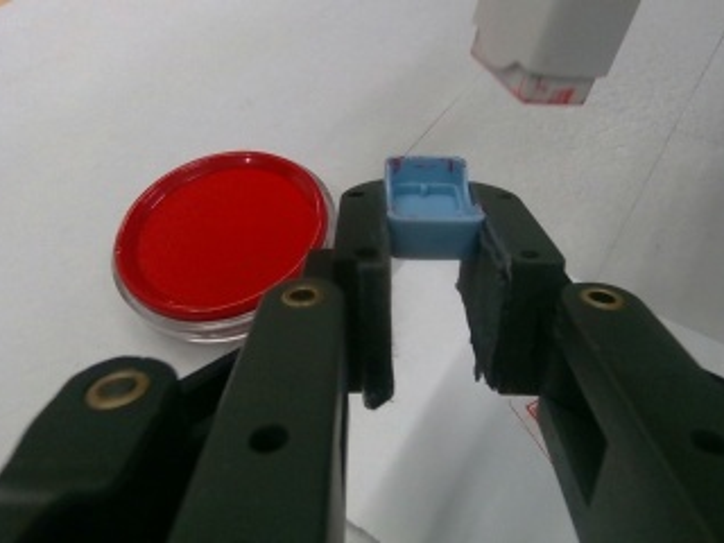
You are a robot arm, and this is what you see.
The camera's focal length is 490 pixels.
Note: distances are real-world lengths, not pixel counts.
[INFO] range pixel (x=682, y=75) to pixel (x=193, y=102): 9.5 in
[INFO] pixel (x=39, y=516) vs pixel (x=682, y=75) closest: pixel (x=39, y=516)
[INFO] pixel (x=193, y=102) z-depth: 9.8 in
